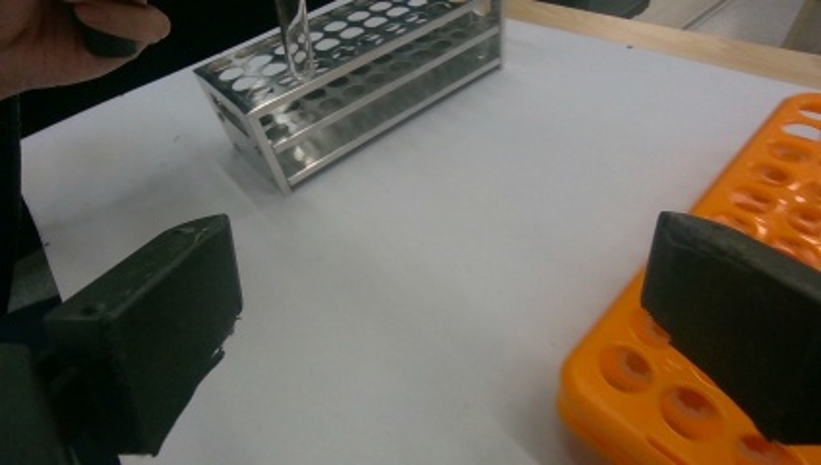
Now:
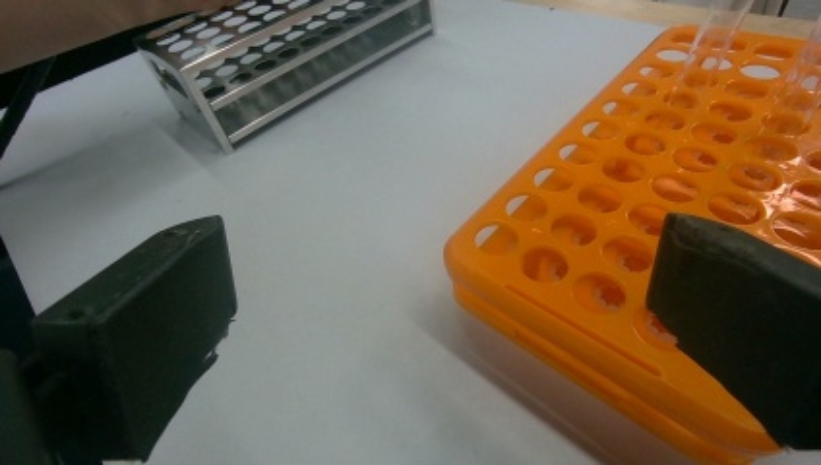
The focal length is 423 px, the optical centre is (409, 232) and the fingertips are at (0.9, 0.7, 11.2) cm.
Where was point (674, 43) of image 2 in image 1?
[805, 115]
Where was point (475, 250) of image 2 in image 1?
[602, 382]
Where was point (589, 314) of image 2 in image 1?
out of view
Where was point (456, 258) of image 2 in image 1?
[579, 388]
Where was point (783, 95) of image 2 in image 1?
out of view
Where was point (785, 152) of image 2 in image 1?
out of view
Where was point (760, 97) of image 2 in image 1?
out of view
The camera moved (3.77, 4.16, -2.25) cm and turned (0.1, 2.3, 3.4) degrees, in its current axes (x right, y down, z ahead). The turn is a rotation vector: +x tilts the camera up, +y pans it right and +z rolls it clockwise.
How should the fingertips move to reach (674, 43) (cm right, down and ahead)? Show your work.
Match in image 1: (805, 115)
Lens distortion: small
Without the rotation = (805, 115) rotated by (-0.1, -2.3, -3.4) degrees = (767, 98)
Disparity in x = 767 - 674 = 93 px
Pixels from centre = 767 - 409 = 358 px
Depth = (focal length * move right - pixels from centre * move ahead) / disparity = (423 * 3.77 - 358 * (-2.25)) / 93 = (1594.71 - (-805.5)) / 93 = 2400.21 / 93 = 25.8 cm
Right of the camera: about 16.4 cm
Down from the camera: about -11.7 cm
Offset = (right, down, depth) - fingertips = (16.4, -11.7, 25.8) - (0.9, 0.7, 11.2) = (15.5, -12.4, 14.6) cm
Between the fingers? no
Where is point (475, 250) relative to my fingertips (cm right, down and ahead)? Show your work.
Match in image 1: (602, 382)
Lens distortion: small
Without the rotation = (602, 382) rotated by (-0.1, -2.3, -3.4) degrees = (590, 369)
Disparity in y = 369 - 250 = 119 px
Pixels from centre = 369 - 232 = 137 px
Depth = (focal length * move down - pixels from centre * move ahead) / disparity = (423 * 4.16 - 137 * (-2.25)) / 119 = (1759.68 - (-308.25)) / 119 = 2067.93 / 119 = 17.4 cm
Right of the camera = (x - centre x) * depth / focal length = (475 - 409) * 17.4 / 423 = 2.7 cm
Down from the camera = (y - centre y) * depth / focal length = (250 - 232) * 17.4 / 423 = 0.7 cm
Offset = (right, down, depth) - fingertips = (2.7, 0.7, 17.4) - (0.9, 0.7, 11.2) = (1.8, 0.0, 6.2) cm
Between the fingers? no
